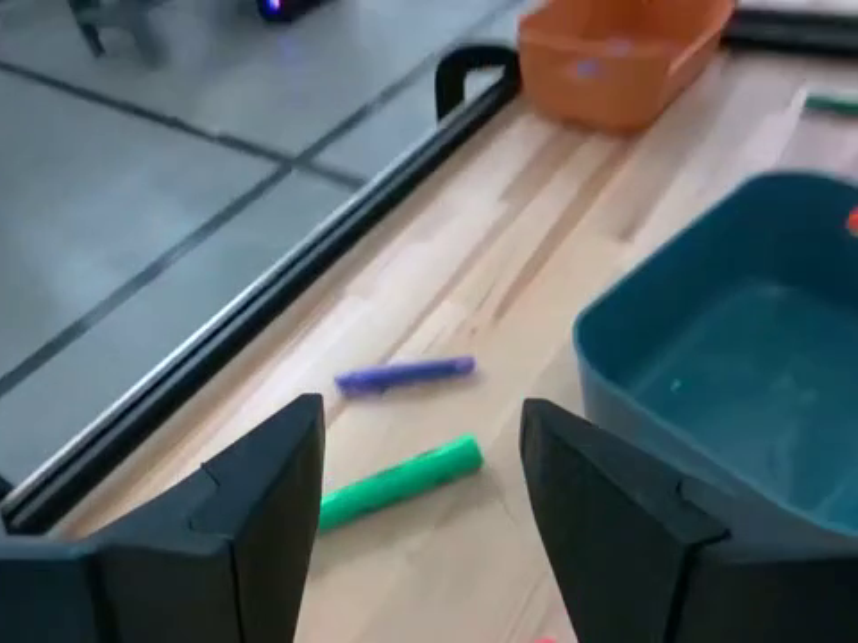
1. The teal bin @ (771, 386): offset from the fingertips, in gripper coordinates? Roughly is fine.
Using the gripper's own axes, the move from the fingertips to the teal bin @ (771, 386) is 0.21 m to the right, 0.09 m down and 0.20 m forward.
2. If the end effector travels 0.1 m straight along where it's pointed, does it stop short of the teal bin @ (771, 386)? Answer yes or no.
yes
